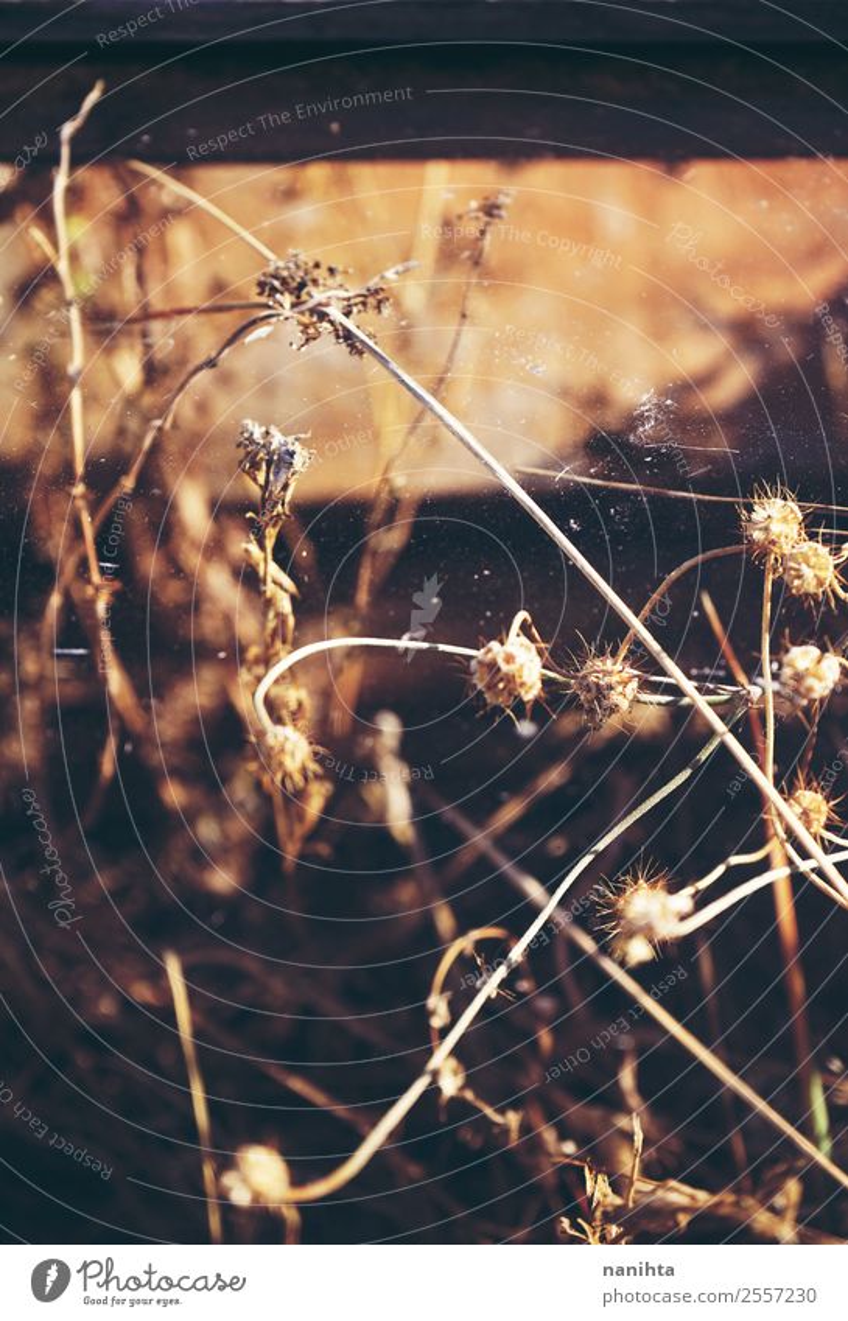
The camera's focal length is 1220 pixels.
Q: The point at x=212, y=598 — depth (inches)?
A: 10 inches
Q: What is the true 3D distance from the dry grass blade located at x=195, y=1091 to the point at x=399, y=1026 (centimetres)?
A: 5 centimetres
